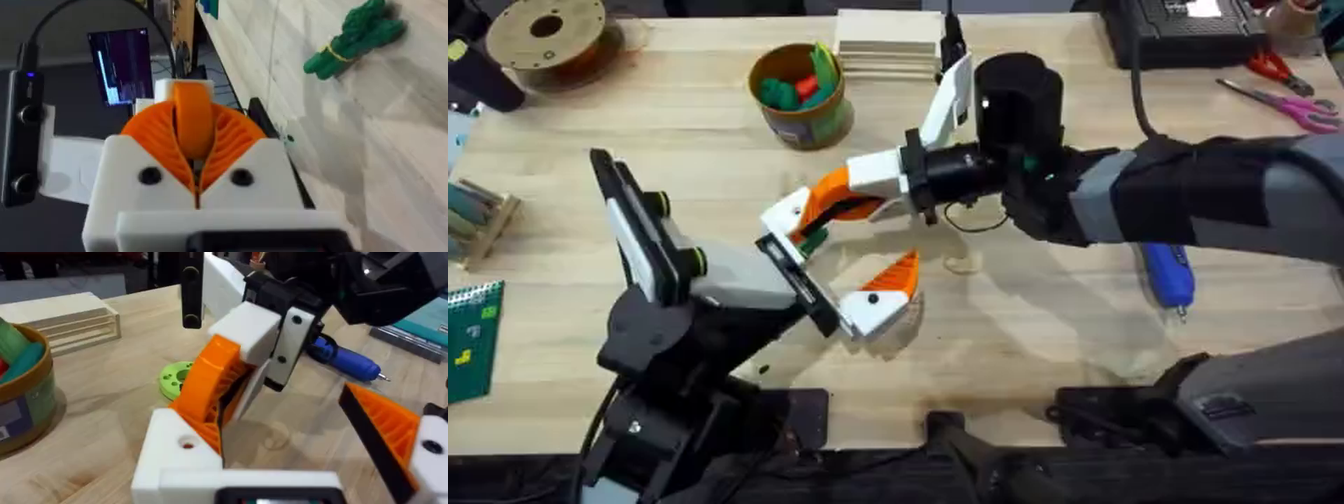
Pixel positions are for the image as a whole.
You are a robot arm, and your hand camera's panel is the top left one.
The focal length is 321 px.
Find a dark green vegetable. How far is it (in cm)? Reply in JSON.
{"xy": [356, 35], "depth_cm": 23.6}
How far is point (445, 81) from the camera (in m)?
0.196
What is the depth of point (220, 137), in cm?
16.5
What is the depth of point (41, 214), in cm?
218.3
